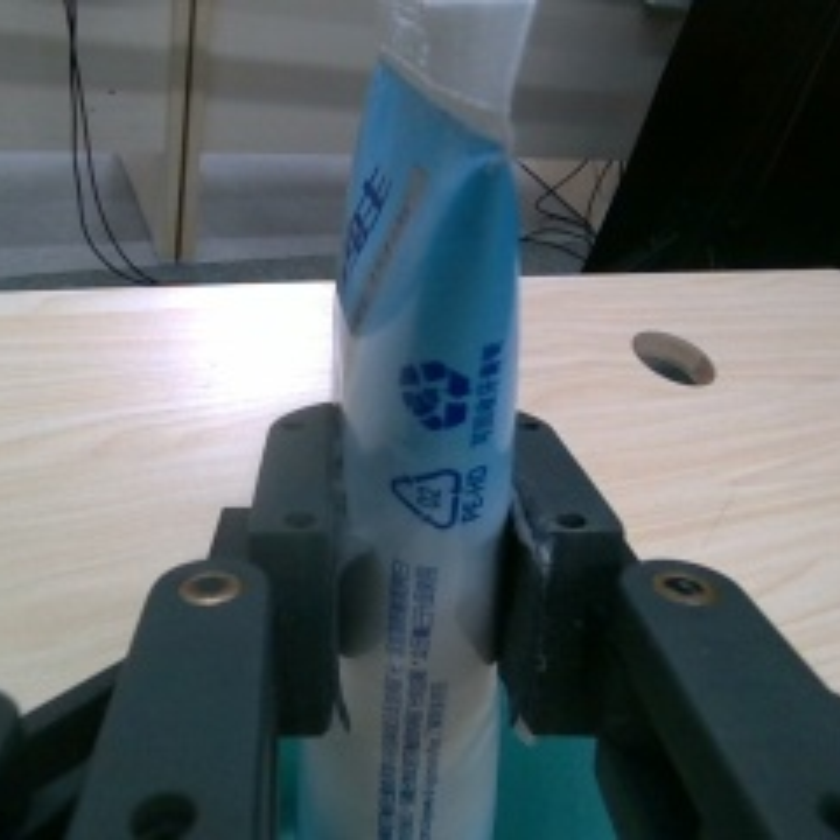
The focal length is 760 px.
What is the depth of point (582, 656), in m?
0.080
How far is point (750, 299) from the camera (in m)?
0.516
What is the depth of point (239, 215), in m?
1.779
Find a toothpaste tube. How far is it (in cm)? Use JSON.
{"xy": [397, 771], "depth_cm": 8.9}
